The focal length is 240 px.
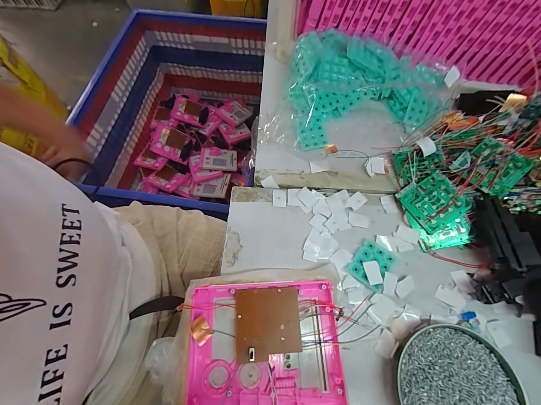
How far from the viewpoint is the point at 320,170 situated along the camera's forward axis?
1.263 feet

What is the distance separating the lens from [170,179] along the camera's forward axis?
1.030 metres

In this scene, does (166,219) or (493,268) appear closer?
(493,268)

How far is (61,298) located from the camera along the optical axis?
0.191m

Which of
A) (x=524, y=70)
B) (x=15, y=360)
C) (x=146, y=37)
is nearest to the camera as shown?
(x=15, y=360)

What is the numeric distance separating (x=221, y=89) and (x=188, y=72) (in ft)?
0.576

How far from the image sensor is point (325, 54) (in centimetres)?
39.2

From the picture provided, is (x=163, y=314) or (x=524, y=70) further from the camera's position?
(x=524, y=70)

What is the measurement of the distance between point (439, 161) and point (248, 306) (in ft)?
1.146

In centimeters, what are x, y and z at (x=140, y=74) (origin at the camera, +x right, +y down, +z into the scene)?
(-55.9, -55.1, 102.7)

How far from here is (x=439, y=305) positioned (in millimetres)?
316

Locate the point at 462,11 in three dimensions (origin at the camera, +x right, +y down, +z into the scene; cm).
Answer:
(29.5, -29.3, 36.8)

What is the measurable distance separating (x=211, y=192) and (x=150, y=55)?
69.2 centimetres

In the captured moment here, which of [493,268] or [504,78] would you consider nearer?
[493,268]

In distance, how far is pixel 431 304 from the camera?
1.040 feet

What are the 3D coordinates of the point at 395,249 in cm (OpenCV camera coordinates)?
(17.8, 6.7, 34.2)

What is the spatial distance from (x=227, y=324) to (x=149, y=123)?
1.117 metres

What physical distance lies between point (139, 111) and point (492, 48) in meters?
1.150

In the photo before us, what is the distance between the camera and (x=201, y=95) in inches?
51.45

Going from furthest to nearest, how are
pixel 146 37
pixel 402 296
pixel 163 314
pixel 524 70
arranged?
pixel 146 37 → pixel 524 70 → pixel 163 314 → pixel 402 296

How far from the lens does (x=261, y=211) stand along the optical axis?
0.368 metres

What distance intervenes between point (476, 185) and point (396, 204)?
4.17 inches

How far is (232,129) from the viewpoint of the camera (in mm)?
1156
